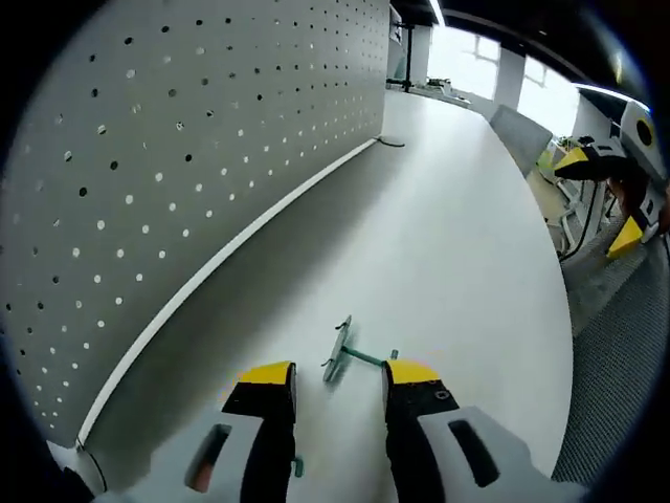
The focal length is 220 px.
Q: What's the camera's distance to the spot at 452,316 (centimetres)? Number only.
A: 15.5
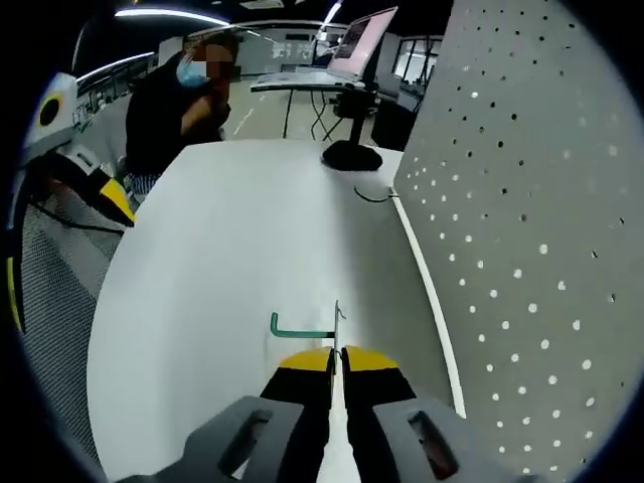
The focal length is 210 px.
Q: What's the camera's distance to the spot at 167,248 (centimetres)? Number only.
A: 18.3
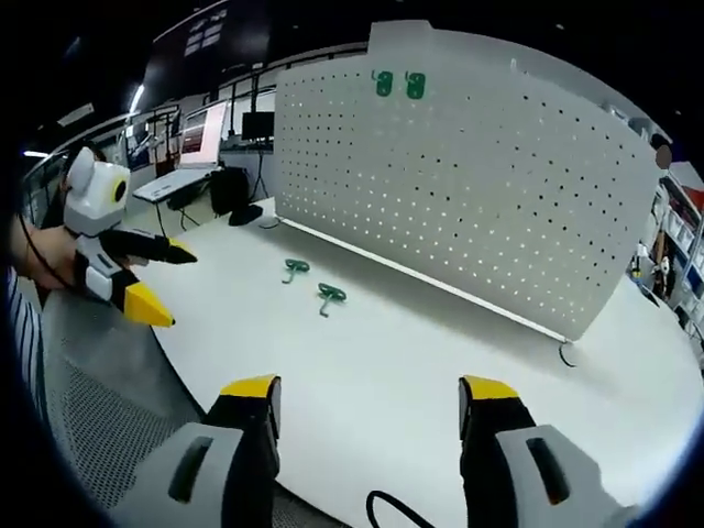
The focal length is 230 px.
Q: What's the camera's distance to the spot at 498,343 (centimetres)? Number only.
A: 29.2
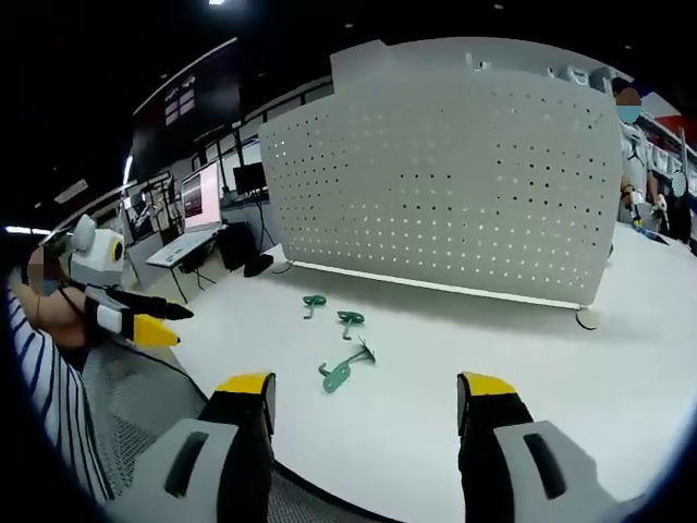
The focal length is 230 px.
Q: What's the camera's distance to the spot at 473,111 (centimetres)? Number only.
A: 24.2
